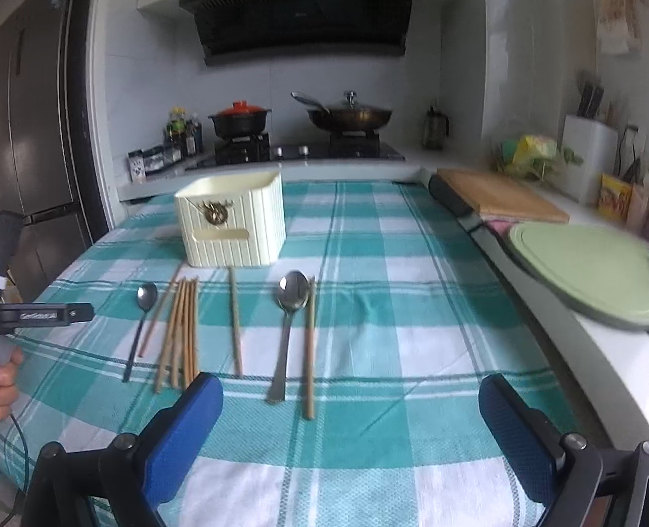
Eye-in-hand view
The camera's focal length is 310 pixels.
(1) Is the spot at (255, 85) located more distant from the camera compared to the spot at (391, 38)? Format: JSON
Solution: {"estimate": true}
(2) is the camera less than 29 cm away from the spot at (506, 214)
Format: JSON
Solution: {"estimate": false}
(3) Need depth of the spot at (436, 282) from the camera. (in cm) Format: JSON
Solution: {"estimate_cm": 42.9}
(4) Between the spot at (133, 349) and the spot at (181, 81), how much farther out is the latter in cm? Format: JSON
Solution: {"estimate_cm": 90.7}
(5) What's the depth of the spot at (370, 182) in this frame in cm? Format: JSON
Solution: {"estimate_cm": 90.3}
